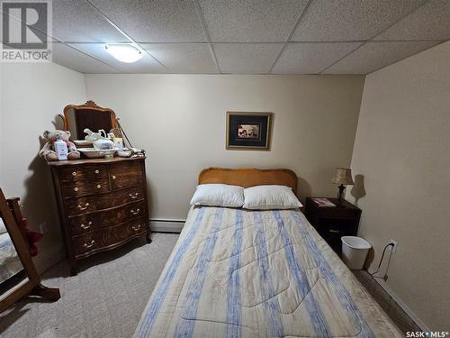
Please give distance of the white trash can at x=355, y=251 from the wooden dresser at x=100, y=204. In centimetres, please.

About 263.5 centimetres.

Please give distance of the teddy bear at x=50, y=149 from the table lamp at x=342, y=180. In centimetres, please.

About 298.2 centimetres.

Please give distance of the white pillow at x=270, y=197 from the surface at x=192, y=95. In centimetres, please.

About 150.3 centimetres.

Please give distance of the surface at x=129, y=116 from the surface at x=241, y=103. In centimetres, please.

About 138.7 centimetres.

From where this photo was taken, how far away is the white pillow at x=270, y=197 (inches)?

It's roughly 91.0 inches from the lens.

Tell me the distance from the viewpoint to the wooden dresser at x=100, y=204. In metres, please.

About 2.153 metres from the camera.

